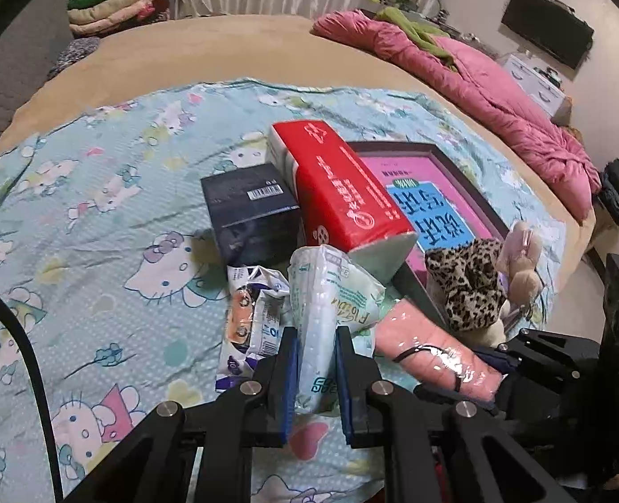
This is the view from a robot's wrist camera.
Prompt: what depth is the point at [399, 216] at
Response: Somewhere near 0.211 m.

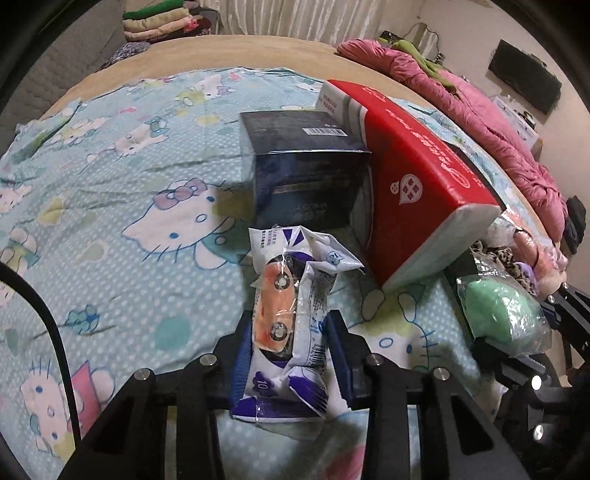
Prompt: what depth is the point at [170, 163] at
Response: Somewhere near 0.179 m.

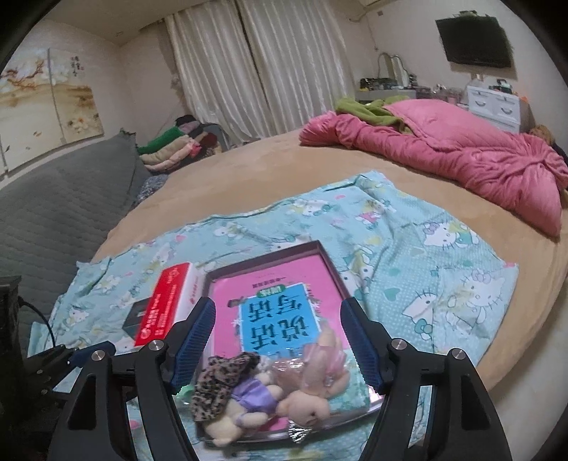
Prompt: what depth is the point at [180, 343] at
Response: Somewhere near 0.080 m.

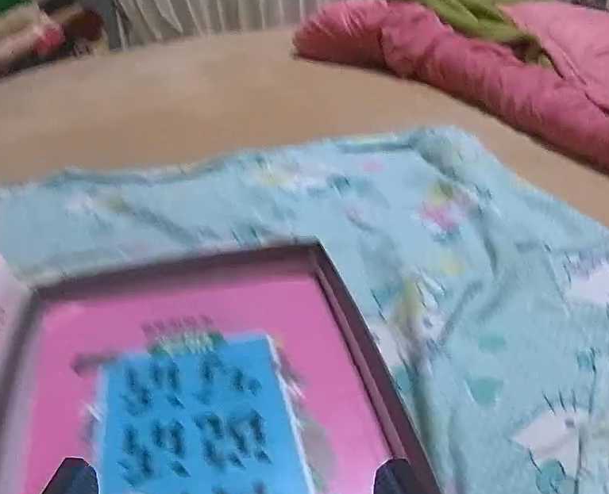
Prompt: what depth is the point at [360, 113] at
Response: Somewhere near 0.762 m.

